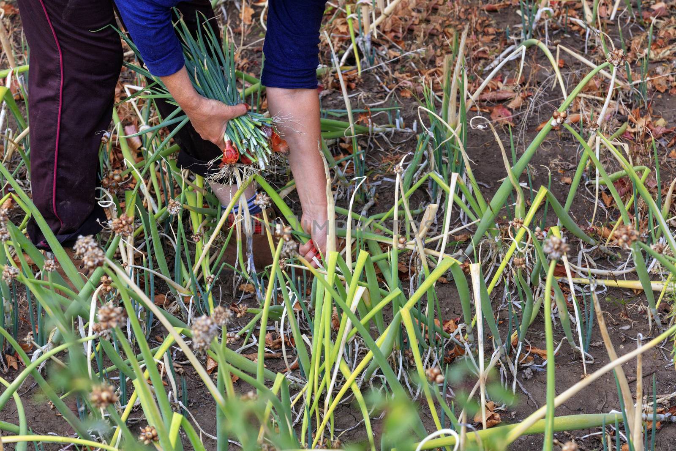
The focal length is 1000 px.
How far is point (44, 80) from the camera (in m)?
1.736
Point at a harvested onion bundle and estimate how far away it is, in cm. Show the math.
Pixel: (224, 88)
Edges: (178, 22), (263, 168)
Apparent size = √((263 − 178)² + (168 − 22)²) = 169 px
Actual size ≈ 30.0 cm
Distance from the camera = focal length × actual size / apparent size = 1000 × 30.0 / 169 = 177.5 cm
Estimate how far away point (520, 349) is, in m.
1.678
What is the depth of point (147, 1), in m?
1.569
